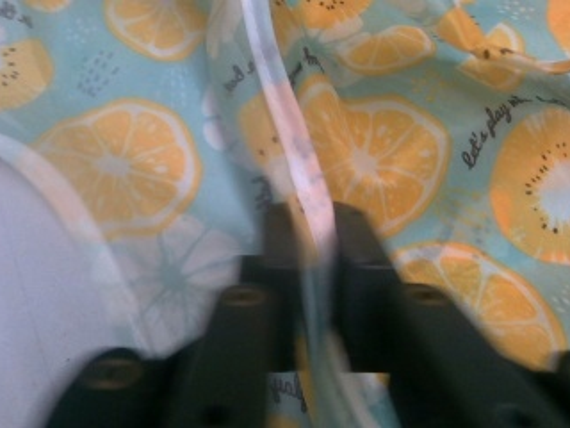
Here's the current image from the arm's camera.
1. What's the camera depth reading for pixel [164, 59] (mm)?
127 millimeters.
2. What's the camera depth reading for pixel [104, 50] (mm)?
128 millimeters.
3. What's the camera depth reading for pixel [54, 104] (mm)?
122 millimeters.
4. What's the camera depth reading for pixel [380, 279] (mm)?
76 millimeters.
